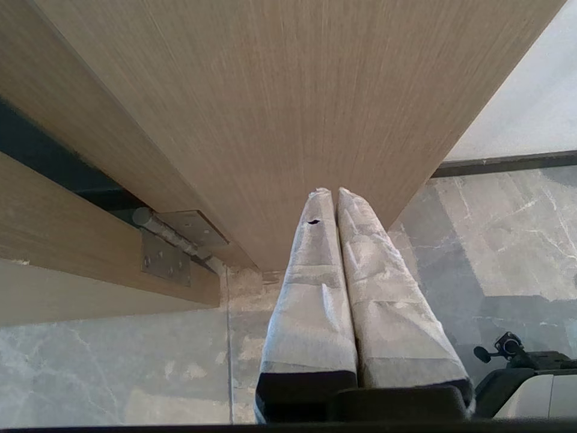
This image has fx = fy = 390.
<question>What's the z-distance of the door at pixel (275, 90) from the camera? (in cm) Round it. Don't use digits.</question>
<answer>eighteen centimetres</answer>
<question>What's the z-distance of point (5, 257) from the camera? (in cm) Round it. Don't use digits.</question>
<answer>twenty-one centimetres</answer>
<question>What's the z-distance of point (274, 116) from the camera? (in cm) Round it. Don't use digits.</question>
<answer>twenty centimetres</answer>
